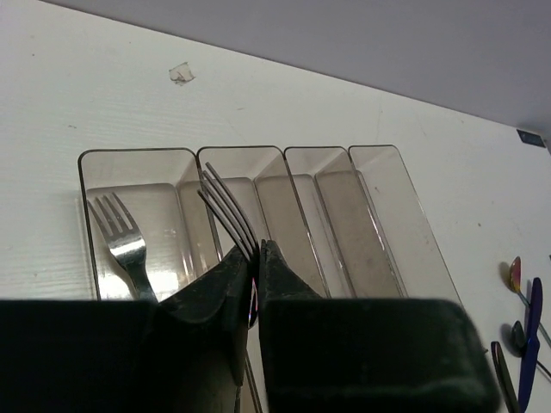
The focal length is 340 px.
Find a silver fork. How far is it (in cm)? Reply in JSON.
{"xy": [125, 241], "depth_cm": 24.3}
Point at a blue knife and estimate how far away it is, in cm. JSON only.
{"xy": [529, 365], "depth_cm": 43.6}
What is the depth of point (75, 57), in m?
0.30
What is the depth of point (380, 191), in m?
0.41
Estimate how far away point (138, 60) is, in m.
0.33
